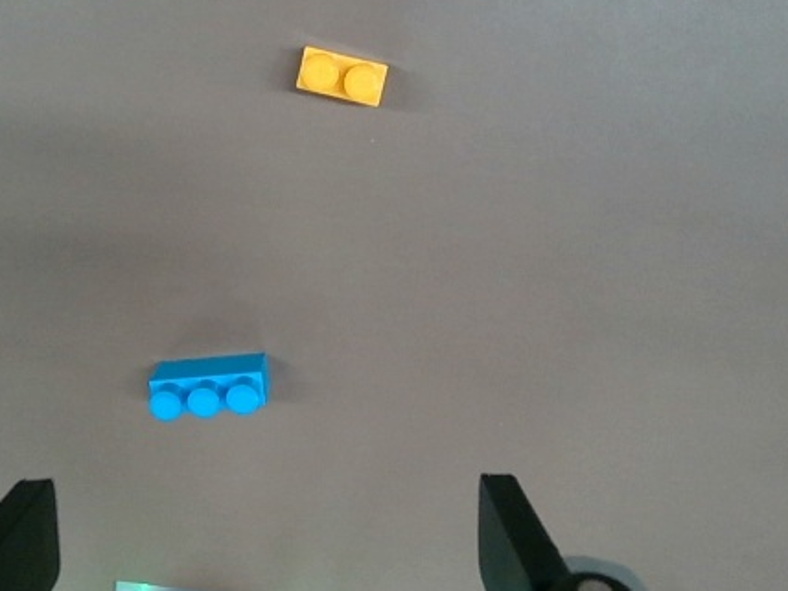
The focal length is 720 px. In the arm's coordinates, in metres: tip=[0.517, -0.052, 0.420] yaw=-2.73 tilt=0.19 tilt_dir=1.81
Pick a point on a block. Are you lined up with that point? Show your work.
Block: pixel (210, 385)
Going straight down, the gripper lands at: (320, 152)
Gap right in the image ≈ -0.093 m
Gap up in the image ≈ -0.185 m
Image right, in the arm's axes = (cos(yaw), sin(yaw)) = (cos(-2.73), sin(-2.73)) = (-0.916, -0.400)
Image up, in the arm's axes = (-sin(yaw), cos(yaw)) = (0.400, -0.916)
Move = gap right × image right + gap up × image up = -0.093 × (-0.916, -0.400) + (-0.185) × (0.400, -0.916) = (0.011, 0.207) m
New position = tip + move = (0.517, -0.052) + (0.011, 0.207) = (0.528, 0.155) m
Length of the move = √(0.011² + 0.207²) = 0.207 m
Lined up (within 0.02 m)? 0.207 ≥ 0.02, so no
